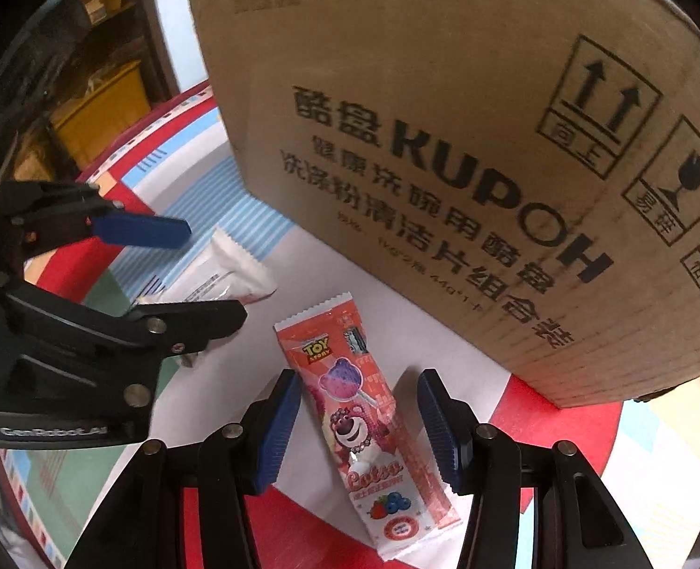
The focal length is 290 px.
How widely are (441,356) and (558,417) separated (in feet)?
0.257

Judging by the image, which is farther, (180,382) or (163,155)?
(163,155)

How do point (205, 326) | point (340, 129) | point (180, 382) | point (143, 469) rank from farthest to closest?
point (180, 382), point (205, 326), point (340, 129), point (143, 469)

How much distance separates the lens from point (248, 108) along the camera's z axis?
100 mm

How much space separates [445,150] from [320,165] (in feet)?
0.180

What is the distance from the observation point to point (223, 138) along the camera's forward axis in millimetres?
219

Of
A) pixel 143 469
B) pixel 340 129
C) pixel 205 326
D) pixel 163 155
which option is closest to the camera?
pixel 143 469

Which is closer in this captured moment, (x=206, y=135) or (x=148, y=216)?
(x=148, y=216)

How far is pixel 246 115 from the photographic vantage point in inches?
4.14

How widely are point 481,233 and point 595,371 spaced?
69 mm

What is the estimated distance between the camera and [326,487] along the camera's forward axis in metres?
0.103

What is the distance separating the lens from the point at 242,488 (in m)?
0.059

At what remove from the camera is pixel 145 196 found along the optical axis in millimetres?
189

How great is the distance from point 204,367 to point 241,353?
22 mm

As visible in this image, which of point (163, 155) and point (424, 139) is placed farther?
point (163, 155)

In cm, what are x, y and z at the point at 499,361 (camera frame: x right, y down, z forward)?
(7.2, 3.7, 12.3)

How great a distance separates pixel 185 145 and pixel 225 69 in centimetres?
17.6

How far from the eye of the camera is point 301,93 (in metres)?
0.076

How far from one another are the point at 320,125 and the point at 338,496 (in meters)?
0.145

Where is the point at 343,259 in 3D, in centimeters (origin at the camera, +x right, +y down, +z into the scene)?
(-0.3, -1.3, 15.5)

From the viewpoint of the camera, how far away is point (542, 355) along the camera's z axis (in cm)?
9.3

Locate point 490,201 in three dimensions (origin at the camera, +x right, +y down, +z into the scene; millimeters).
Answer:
(35, -21, 65)

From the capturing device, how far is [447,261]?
96mm
